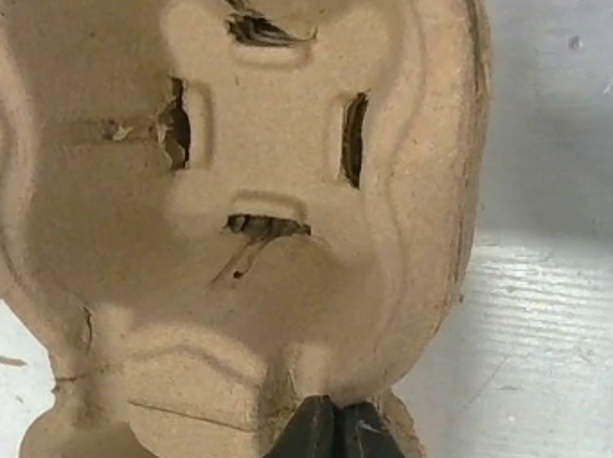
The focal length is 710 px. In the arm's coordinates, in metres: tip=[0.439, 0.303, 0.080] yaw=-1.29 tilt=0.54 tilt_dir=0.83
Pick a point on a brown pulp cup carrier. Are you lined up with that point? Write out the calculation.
Brown pulp cup carrier: at (220, 94)
Spot straight below the gripper: (409, 297)
Error right in the picture ≈ -0.042 m
Error up in the picture ≈ 0.059 m
Picture right, in the arm's axes = (cos(yaw), sin(yaw)) = (cos(-1.29), sin(-1.29)) = (0.277, -0.961)
Picture up, in the arm's axes = (-sin(yaw), cos(yaw)) = (0.961, 0.277)
Move = error right * picture right + error up * picture up = -0.042 * (0.277, -0.961) + 0.059 * (0.961, 0.277) = (0.045, 0.057) m
New position = tip + move = (0.439, 0.303) + (0.045, 0.057) = (0.484, 0.360) m
Length of the move = sqrt(0.045^2 + 0.057^2) = 0.073 m
Lined up (within 0.02 m)? 0.073 >= 0.02, so no
